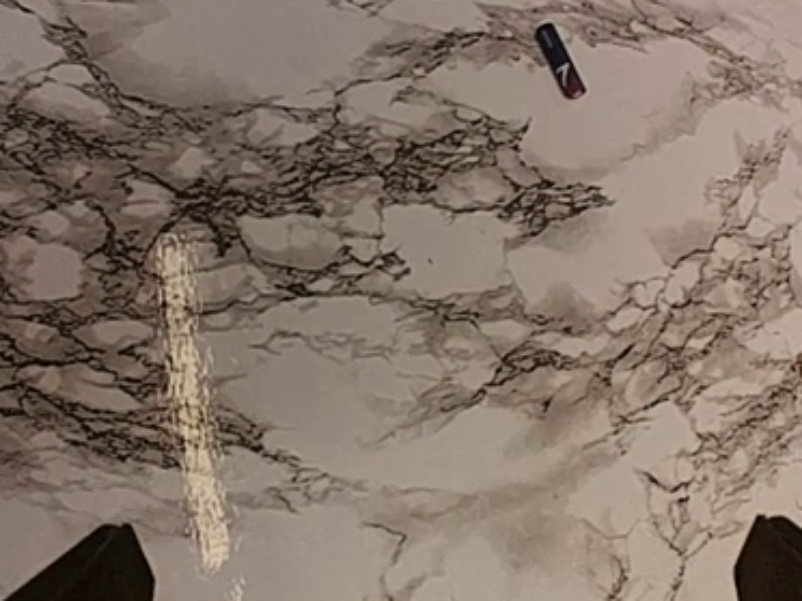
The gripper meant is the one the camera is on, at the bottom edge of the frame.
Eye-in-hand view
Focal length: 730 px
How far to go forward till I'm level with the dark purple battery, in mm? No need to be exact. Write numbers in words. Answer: Three hundred thirteen millimetres.
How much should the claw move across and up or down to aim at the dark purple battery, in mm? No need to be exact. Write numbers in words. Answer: Sixty millimetres right; four millimetres up.
